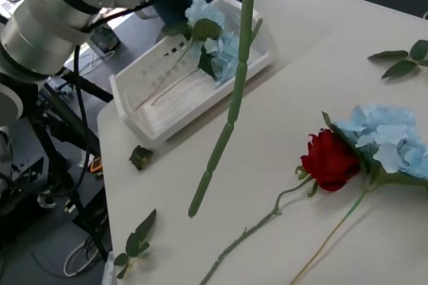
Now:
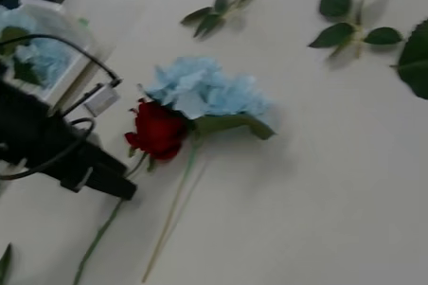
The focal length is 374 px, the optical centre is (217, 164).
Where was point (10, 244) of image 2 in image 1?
[156, 210]
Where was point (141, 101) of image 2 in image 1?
[324, 131]
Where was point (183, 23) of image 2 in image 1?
[372, 59]
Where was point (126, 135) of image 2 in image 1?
[302, 158]
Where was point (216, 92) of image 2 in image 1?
[414, 151]
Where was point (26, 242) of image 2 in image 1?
[170, 215]
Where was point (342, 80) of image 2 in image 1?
out of view
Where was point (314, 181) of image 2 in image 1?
out of view
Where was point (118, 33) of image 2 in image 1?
[298, 48]
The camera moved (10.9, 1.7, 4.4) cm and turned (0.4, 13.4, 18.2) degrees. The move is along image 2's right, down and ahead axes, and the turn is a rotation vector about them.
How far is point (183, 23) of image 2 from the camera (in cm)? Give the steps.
In image 1: (372, 59)
Lens distortion: small
With the camera's turn undone = (372, 59) rotated by (-0.4, -13.4, -18.2) degrees = (241, 40)
Shift in x = 241 - 183 = 58 px
Pixels from centre = 241 - 217 = 24 px
Depth = (focal length * move right - pixels from centre * move ahead) / shift = (374 * 10.9 - 24 * 4.4) / 58 = (4076.6 - 105.6) / 58 = 3971 / 58 = 68.5 cm
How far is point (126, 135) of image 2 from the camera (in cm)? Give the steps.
In image 1: (302, 158)
Lens distortion: small
With the camera's turn undone = (302, 158) rotated by (-0.4, -13.4, -18.2) degrees = (209, 149)
Shift in x = 209 - 126 = 83 px
Pixels from centre = 209 - 217 = -8 px
Depth = (focal length * move right - pixels from centre * move ahead) / shift = (374 * 10.9 - (-8) * 4.4) / 83 = (4076.6 - (-35.2)) / 83 = 4111.8 / 83 = 49.5 cm
